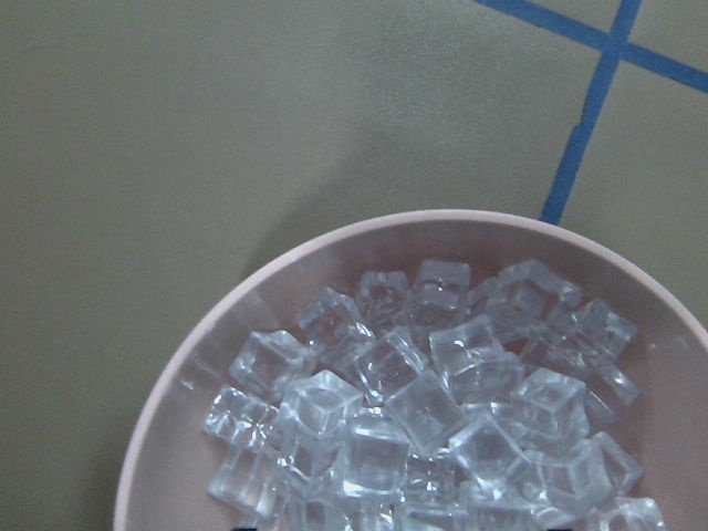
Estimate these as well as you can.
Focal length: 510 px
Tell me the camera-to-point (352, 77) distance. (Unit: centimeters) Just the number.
25.4
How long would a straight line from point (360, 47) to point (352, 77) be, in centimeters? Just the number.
1.6
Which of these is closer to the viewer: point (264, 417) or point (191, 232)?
point (264, 417)
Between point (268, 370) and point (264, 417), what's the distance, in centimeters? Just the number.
1.8
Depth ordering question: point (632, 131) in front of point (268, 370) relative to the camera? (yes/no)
No.
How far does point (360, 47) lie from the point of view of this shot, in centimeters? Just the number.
25.5
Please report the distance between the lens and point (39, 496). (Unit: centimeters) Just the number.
24.4
